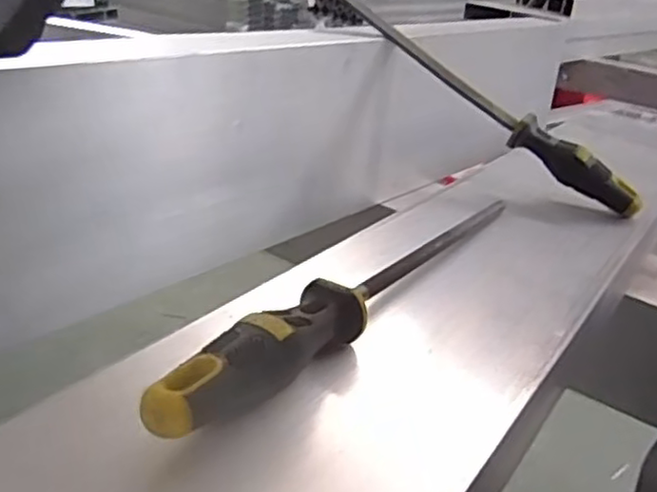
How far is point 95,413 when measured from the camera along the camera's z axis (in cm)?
26.6

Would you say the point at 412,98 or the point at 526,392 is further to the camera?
the point at 412,98

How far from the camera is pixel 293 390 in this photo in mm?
286

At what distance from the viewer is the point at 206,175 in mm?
451

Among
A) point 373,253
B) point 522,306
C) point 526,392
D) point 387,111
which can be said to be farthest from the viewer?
point 387,111

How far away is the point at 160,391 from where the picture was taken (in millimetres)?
241

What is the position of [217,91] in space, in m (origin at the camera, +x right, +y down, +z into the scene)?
(-0.069, -0.096, 0.432)

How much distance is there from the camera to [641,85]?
184.2 cm

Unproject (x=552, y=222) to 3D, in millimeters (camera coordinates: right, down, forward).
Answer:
(163, -17, 495)

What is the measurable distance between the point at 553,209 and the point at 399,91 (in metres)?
0.184

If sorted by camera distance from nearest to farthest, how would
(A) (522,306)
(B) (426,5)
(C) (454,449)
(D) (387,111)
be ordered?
(C) (454,449)
(A) (522,306)
(D) (387,111)
(B) (426,5)

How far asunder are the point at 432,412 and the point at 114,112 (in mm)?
233

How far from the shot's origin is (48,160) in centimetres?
36.3

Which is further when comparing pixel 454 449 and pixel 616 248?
pixel 616 248

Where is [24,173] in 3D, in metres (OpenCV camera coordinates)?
(-0.152, -0.036, 0.355)

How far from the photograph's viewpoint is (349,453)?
10.21 inches

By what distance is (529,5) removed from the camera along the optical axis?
1919mm

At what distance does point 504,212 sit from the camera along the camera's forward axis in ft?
1.618

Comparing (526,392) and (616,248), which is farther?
(616,248)

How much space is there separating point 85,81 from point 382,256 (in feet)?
0.637

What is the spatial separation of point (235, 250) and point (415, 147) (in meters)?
0.252

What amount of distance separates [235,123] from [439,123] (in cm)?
30.2

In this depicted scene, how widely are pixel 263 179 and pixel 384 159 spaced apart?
0.171m
